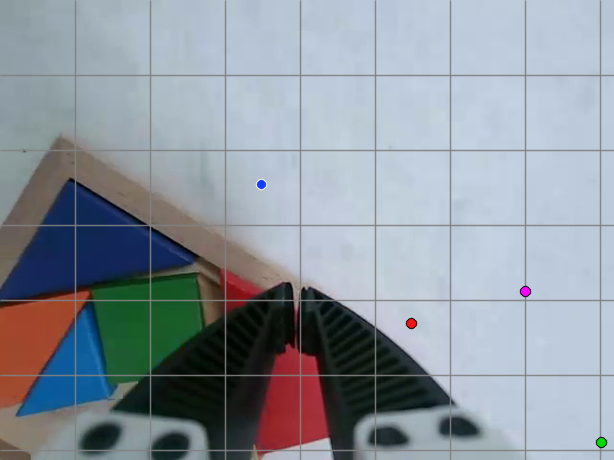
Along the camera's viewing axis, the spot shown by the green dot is 18.6 centimeters out.
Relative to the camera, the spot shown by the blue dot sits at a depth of 15.4 centimeters.
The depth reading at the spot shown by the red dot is 16.8 centimeters.
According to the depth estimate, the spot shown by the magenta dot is 16.7 centimeters from the camera.
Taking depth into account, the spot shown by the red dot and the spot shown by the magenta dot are 4.5 centimeters apart.
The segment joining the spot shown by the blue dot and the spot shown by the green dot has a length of 18.2 centimeters.
